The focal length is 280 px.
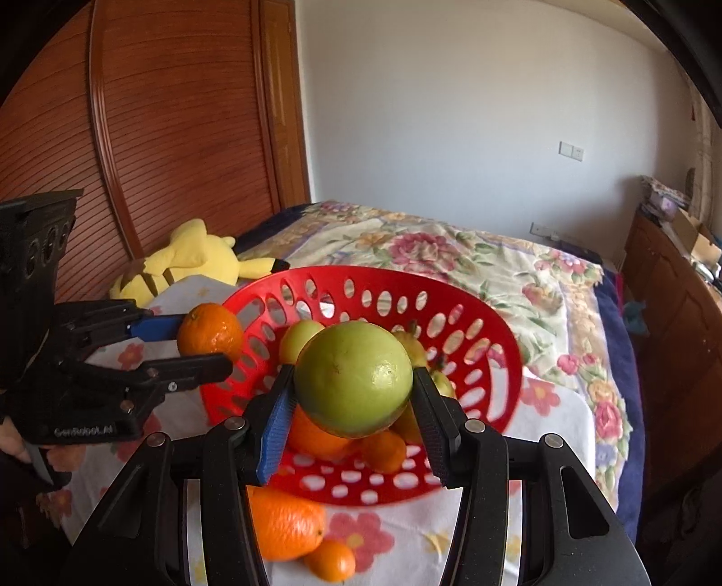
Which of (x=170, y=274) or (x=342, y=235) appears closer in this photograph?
(x=170, y=274)

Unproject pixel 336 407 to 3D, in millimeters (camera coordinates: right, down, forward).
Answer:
(-6, 37, 89)

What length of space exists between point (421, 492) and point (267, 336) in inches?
7.91

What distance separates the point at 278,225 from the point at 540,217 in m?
1.661

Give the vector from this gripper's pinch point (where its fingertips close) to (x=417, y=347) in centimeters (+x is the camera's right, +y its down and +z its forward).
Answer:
(5.7, 0.9, 12.0)

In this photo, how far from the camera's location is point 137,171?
0.598 m

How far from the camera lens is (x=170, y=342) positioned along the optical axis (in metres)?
0.334

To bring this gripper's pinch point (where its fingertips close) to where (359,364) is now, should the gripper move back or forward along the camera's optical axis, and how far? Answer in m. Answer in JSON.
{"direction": "back", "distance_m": 0.038}

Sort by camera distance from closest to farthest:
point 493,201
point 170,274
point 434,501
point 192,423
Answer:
point 434,501 → point 192,423 → point 170,274 → point 493,201

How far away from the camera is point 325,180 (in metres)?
2.197

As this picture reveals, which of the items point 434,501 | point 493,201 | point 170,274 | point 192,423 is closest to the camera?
point 434,501

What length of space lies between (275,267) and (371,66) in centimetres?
165.9

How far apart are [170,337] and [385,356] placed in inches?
6.11

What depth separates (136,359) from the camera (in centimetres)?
30.5

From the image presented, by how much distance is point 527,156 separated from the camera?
133.9cm

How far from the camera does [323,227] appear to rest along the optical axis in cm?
113.3

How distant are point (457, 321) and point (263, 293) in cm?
19.0

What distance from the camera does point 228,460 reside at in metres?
0.059

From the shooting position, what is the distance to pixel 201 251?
2.113 feet

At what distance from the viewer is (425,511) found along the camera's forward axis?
0.573ft

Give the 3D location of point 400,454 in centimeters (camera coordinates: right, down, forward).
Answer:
(3.2, 10.8, 16.9)

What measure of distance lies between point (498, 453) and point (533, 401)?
0.252 m

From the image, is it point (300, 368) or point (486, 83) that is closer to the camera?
point (300, 368)

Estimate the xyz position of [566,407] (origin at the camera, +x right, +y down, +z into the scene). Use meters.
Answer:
(0.242, 0.124, 0.229)

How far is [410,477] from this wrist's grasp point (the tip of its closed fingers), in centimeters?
9.8

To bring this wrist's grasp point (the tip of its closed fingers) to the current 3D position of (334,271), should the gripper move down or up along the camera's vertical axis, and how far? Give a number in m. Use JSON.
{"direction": "up", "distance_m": 0.066}

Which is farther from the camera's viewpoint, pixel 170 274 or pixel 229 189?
pixel 229 189
